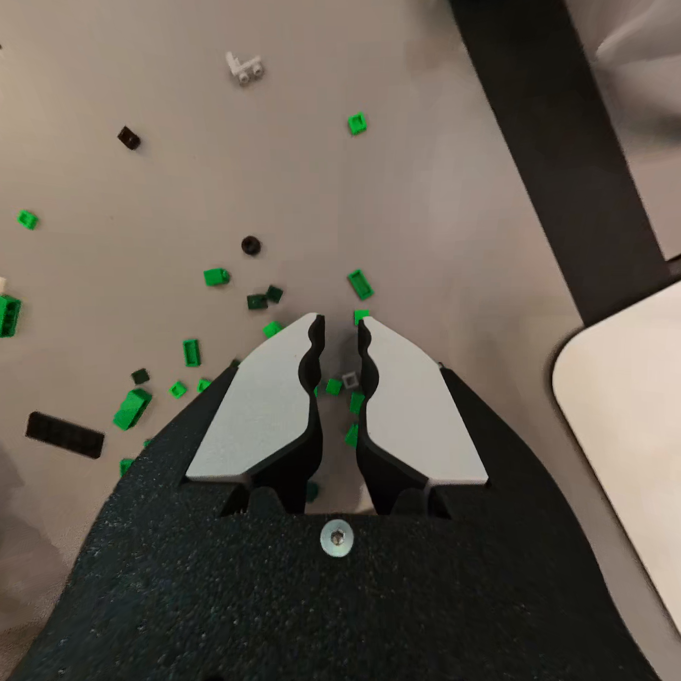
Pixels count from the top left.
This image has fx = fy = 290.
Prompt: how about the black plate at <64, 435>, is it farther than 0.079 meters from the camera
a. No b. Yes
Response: b

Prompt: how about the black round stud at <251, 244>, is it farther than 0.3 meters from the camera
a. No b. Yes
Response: a

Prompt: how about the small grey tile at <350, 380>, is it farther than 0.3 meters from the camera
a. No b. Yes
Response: a

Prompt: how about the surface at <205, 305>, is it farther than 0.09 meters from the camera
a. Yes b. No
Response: a

